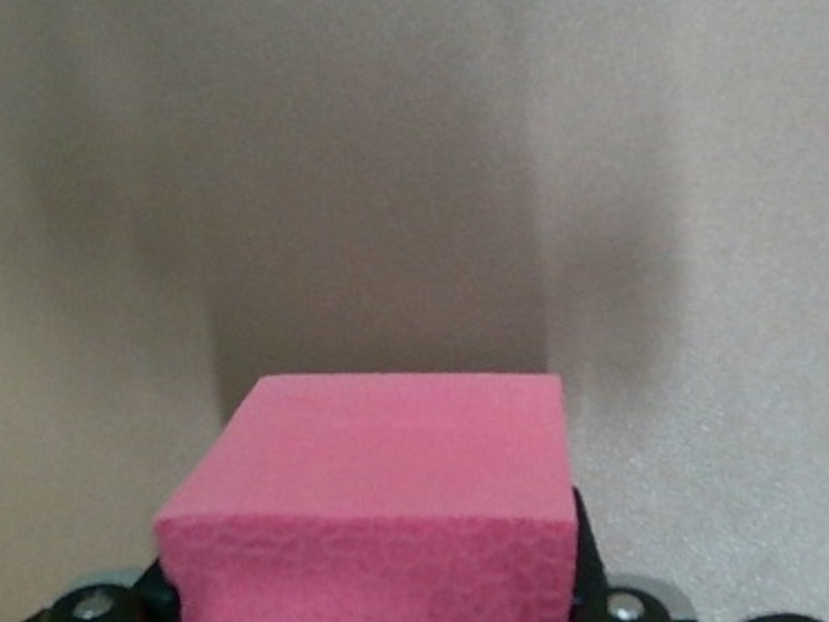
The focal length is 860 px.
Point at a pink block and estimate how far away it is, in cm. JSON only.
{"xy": [367, 545], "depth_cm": 11.4}
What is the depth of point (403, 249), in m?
0.181
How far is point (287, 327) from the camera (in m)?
0.186
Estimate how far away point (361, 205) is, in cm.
18.1
